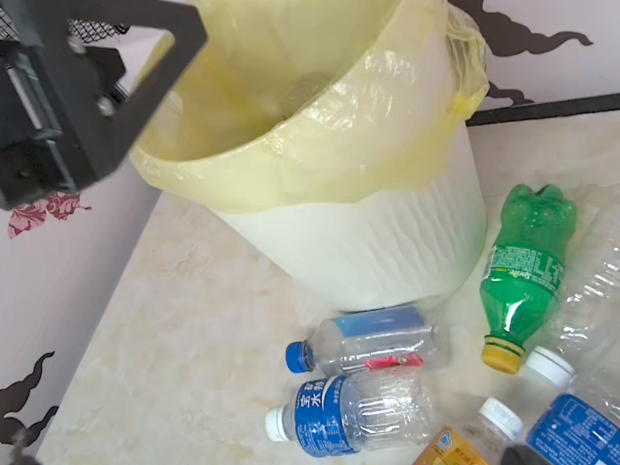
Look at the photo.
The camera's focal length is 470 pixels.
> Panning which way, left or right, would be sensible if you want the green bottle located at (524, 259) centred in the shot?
Right.
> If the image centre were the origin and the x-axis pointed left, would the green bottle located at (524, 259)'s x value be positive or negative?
Negative.
